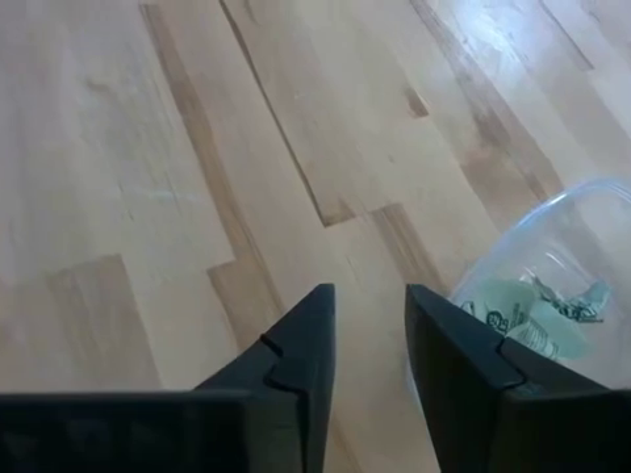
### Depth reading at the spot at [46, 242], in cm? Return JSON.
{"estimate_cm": 18.1}

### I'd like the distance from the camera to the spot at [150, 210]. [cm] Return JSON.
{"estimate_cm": 19.3}

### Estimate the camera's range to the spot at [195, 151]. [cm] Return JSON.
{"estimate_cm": 20.8}

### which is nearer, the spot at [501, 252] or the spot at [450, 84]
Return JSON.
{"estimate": "spot at [501, 252]"}

